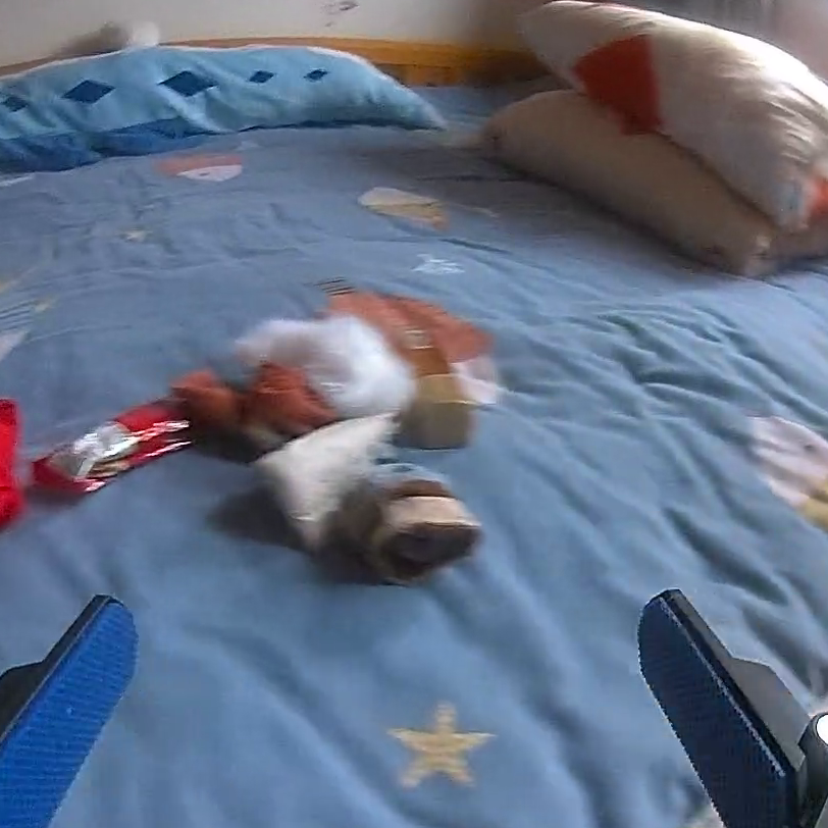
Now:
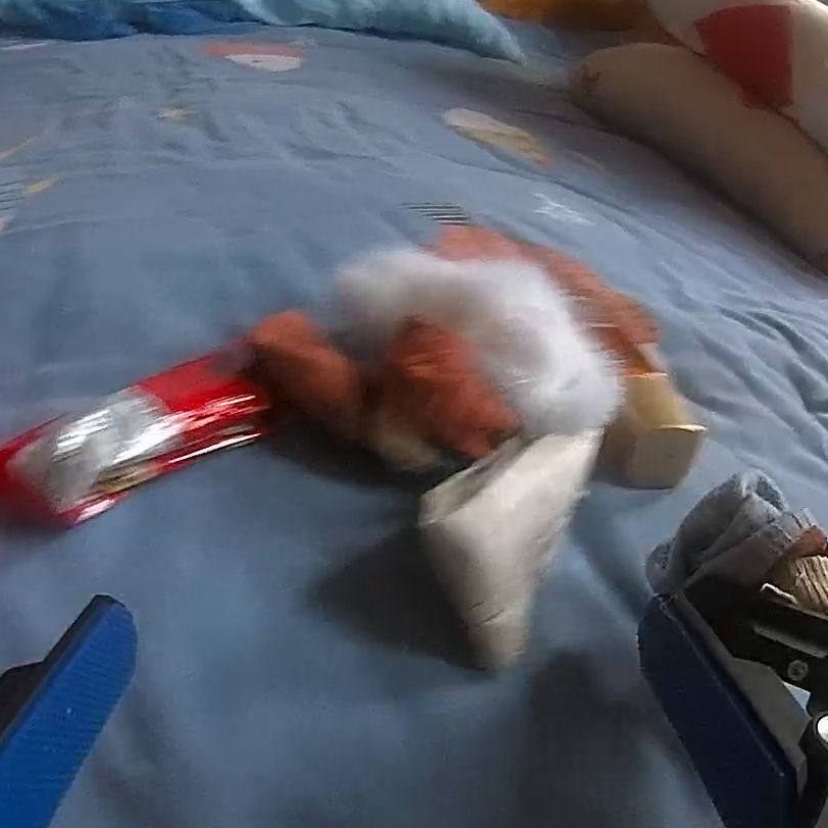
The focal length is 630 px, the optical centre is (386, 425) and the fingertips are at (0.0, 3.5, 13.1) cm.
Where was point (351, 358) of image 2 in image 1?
[233, 390]
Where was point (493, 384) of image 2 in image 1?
[313, 394]
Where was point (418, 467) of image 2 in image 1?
[269, 446]
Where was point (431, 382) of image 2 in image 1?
[274, 397]
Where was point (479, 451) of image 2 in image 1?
[304, 433]
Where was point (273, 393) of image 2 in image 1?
[193, 417]
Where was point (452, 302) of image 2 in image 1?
[296, 349]
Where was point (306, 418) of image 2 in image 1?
[213, 429]
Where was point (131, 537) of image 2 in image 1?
[117, 500]
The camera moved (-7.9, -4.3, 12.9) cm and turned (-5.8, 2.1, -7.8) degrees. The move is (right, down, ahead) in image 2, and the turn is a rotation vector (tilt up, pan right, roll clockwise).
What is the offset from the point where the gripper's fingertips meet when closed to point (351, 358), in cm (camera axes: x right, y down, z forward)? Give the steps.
Match in image 1: (233, 390)
Lens distortion: small
With the camera's turn undone = (233, 390) rotated by (5.8, -2.1, 7.8) degrees = (217, 302)
Shift in x = 217 − 351 = -134 px
Pixels from centre = 217 − 386 = -169 px
Depth = (focal length × move right − pixels from centre × move ahead) ÷ shift = (630 × (-7.9) − (-169) × 12.9) ÷ (-134) = (-4977 − (-2180.1)) ÷ (-134) = -2796.9 ÷ (-134) = 20.9 cm
Right of the camera = (x − centre x) × depth ÷ focal length = (351 − 386) × 20.9 ÷ 630 = -1.2 cm
Down from the camera = (y − centre y) × depth ÷ focal length = (358 − 425) × 20.9 ÷ 630 = -2.2 cm
Offset = (right, down, depth) − fingertips = (-1.2, -2.2, 20.9) − (0.0, 3.5, 13.1) = (-1.2, -5.7, 7.8) cm
Between the fingers? no
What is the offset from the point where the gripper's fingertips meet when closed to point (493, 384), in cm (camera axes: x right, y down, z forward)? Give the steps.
Match in image 1: (313, 394)
Lens distortion: small
With the camera's turn undone = (313, 394) rotated by (5.8, -2.1, 7.8) degrees = (298, 318)
Shift in x = 298 − 493 = -195 px
Pixels from centre = 298 − 386 = -88 px
Depth = (focal length × move right − pixels from centre × move ahead) ÷ shift = (630 × (-7.9) − (-88) × 12.9) ÷ (-195) = (-4977 − (-1135.2)) ÷ (-195) = -3841.8 ÷ (-195) = 19.7 cm
Right of the camera = (x − centre x) × depth ÷ focal length = (493 − 386) × 19.7 ÷ 630 = 3.3 cm
Down from the camera = (y − centre y) × depth ÷ focal length = (384 − 425) × 19.7 ÷ 630 = -1.3 cm
Offset = (right, down, depth) − fingertips = (3.3, -1.3, 19.7) − (0.0, 3.5, 13.1) = (3.3, -4.8, 6.6) cm
Between the fingers? no
